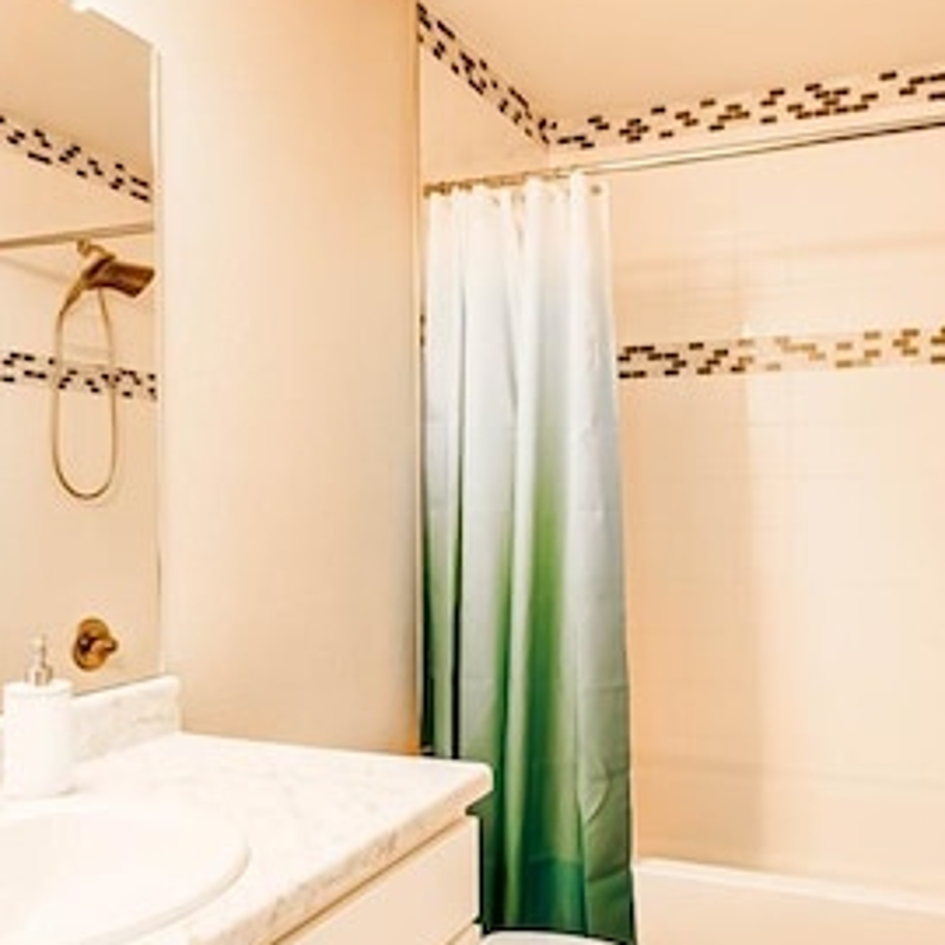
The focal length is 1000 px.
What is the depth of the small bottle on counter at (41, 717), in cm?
117.1
